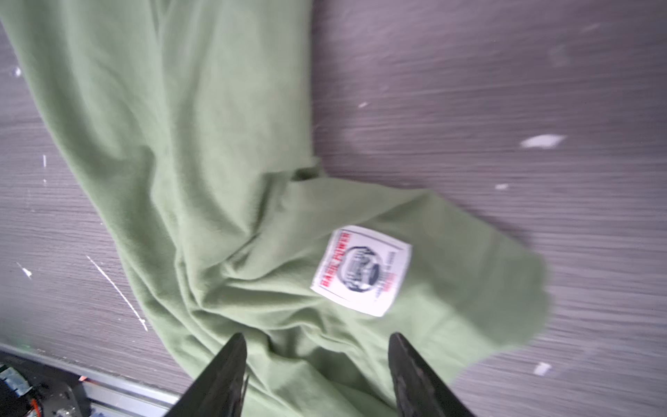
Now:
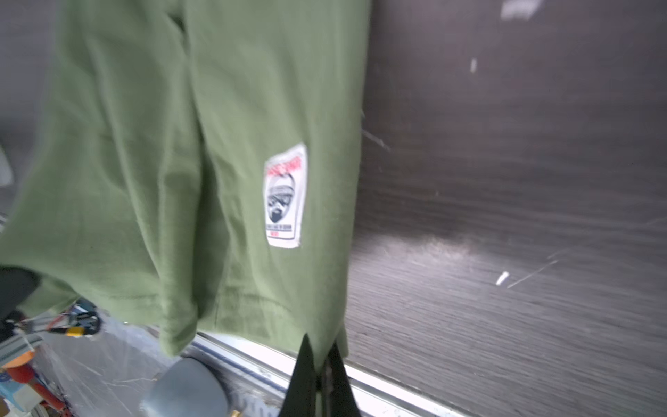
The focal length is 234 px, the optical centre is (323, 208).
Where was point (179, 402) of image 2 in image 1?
out of view
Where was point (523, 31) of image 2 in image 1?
[544, 163]
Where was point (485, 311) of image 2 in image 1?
[525, 400]
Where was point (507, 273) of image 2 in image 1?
[544, 365]
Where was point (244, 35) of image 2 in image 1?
[263, 160]
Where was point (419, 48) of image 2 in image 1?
[446, 170]
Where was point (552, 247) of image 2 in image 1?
[585, 341]
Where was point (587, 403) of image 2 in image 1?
out of view
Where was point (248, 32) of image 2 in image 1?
[268, 157]
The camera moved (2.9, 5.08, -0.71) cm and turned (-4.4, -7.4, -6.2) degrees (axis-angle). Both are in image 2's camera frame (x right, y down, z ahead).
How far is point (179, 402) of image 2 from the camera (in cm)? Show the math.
Same point in image 1: out of view, so can't triangulate
Depth ≈ 24.3 cm
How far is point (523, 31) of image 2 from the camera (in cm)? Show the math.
Same point in image 1: (544, 163)
Lens distortion: small, but non-square pixels can throw off triangulation
Depth ≈ 9.1 cm
